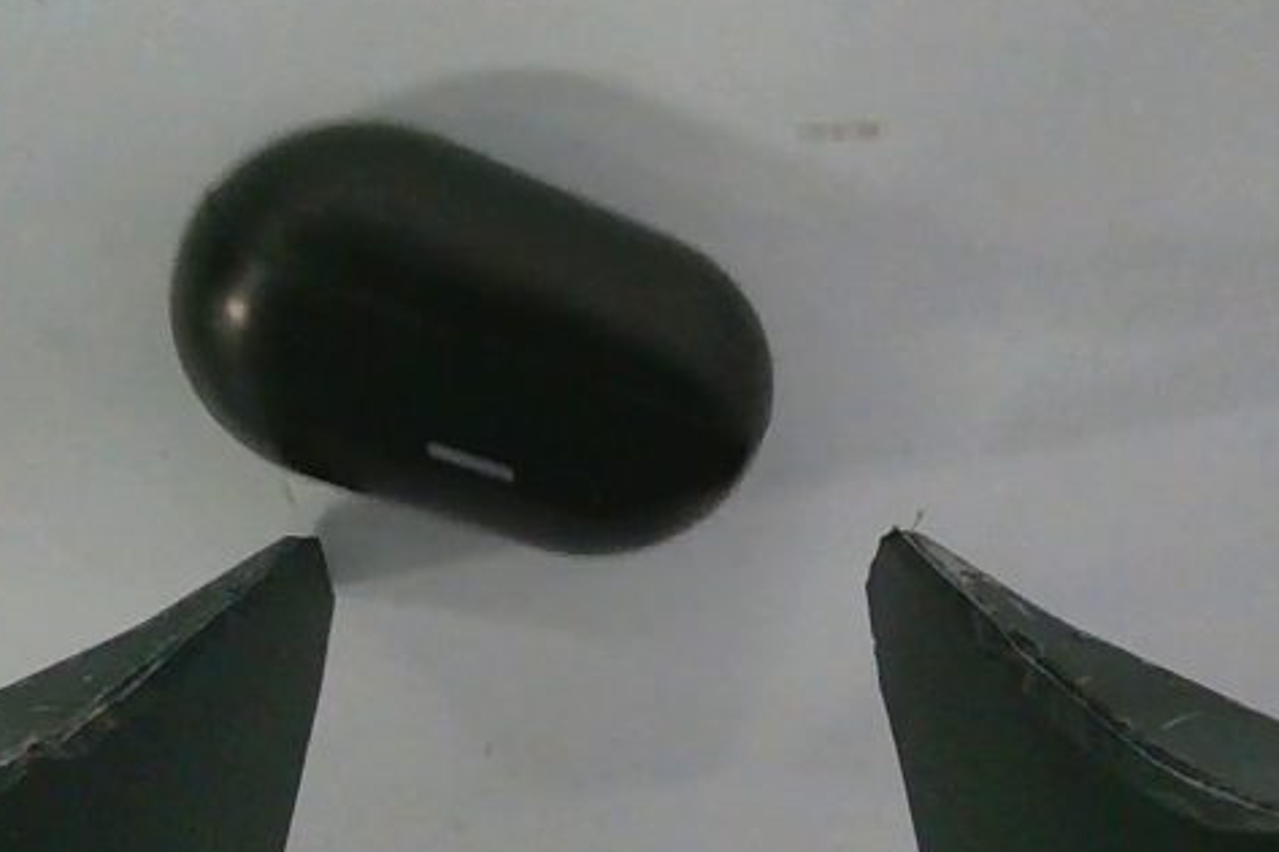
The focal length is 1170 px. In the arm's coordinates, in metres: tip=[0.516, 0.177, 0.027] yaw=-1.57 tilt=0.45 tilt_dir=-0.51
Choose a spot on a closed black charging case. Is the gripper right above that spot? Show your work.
Closed black charging case: pixel (471, 336)
Going straight down, the gripper lands at: (579, 517)
Offset right in the image ≈ -0.015 m
Offset up in the image ≈ 0.037 m
Image right, in the arm's axes = (cos(yaw), sin(yaw)) = (cos(-1.57), sin(-1.57)) = (0.001, -1.000)
Image up, in the arm's axes = (-sin(yaw), cos(yaw)) = (1.000, 0.001)
Move = offset right × image right + offset up × image up = -0.015 × (0.001, -1.000) + 0.037 × (1.000, 0.001) = (0.037, 0.015) m
Target = tip + move = (0.516, 0.177) + (0.037, 0.015) = (0.553, 0.192) m
Distance to move = √(0.037² + 0.015²) = 0.040 m
Lined up (within 0.02 m)? 0.040 ≥ 0.02, so no
